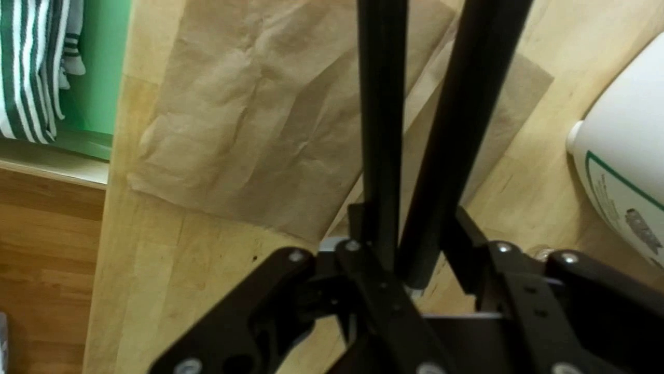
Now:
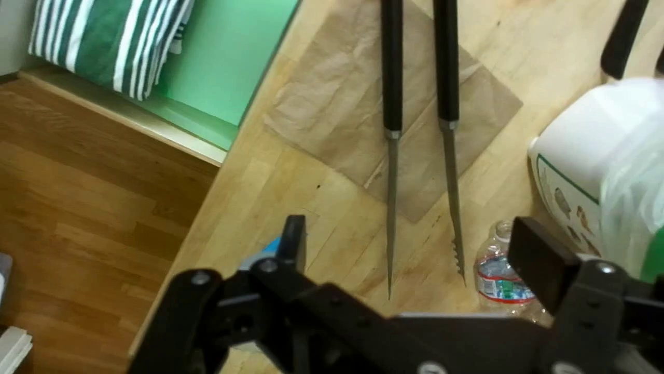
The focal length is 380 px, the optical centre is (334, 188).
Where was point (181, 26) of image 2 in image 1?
[73, 38]
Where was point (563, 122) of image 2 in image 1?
[626, 95]
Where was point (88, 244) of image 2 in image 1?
[81, 285]
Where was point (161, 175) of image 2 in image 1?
hidden
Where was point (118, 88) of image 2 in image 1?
[11, 135]
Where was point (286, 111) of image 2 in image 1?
[165, 164]
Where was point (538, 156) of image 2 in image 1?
[588, 154]
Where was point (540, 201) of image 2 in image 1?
[593, 211]
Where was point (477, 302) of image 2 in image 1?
hidden
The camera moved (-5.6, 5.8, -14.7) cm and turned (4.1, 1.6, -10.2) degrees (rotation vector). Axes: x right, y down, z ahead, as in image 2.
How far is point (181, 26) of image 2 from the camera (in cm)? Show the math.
Same point in image 1: (73, 38)
Lens distortion: small
With the camera's turn undone = (73, 38) rotated by (-4.1, -1.6, 10.2) degrees = (93, 22)
Disparity in x = 93 - 181 = -88 px
Pixels from centre = 93 - 334 = -241 px
Depth = (focal length * move right - pixels from centre * move ahead) / disparity = (380 * (-5.6) - (-241) * (-14.7)) / (-88) = (-2128 - 3542.7) / (-88) = -5670.7 / (-88) = 64.4 cm
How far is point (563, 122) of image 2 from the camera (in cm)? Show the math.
Same point in image 1: (626, 95)
Lens distortion: small
With the camera's turn undone = (626, 95) rotated by (-4.1, -1.6, 10.2) degrees = (616, 175)
Disparity in x = 616 - 563 = 53 px
Pixels from centre = 616 - 334 = 282 px
Depth = (focal length * move right - pixels from centre * move ahead) / disparity = (380 * (-5.6) - 282 * (-14.7)) / 53 = (-2128 - (-4145.4)) / 53 = 2017.4 / 53 = 38.1 cm
